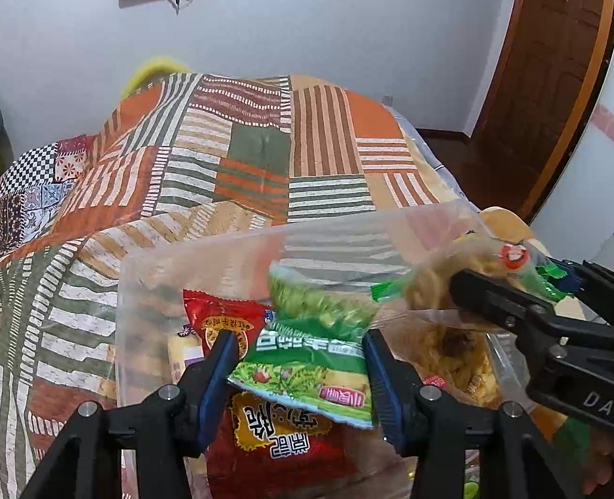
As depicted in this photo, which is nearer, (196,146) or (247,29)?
(196,146)

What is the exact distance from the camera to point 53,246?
184mm

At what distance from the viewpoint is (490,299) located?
10.4 centimetres

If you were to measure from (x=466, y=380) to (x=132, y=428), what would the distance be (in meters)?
0.179

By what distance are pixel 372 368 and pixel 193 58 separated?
4.629ft

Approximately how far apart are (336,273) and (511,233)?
0.749ft

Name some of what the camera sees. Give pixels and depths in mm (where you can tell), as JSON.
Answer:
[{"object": "green pea snack bag", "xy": [316, 350], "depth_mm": 105}, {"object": "wooden door", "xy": [538, 75]}, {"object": "clear plastic bin", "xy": [207, 250]}]

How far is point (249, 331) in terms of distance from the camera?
0.145 metres

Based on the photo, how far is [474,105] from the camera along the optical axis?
176.7 cm

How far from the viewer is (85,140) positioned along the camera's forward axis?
594 mm

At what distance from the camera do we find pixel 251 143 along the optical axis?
0.444 m

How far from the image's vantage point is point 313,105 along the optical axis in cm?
54.4

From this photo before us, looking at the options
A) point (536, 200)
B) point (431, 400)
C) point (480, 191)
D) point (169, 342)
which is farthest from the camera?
point (480, 191)

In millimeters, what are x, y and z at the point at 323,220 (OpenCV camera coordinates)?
(10, -17, 175)

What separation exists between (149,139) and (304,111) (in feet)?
0.982

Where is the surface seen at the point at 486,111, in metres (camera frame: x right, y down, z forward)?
(1.312, -1.026, 1.654)

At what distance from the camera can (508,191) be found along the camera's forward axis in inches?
64.82

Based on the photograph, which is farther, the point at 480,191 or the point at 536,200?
the point at 480,191
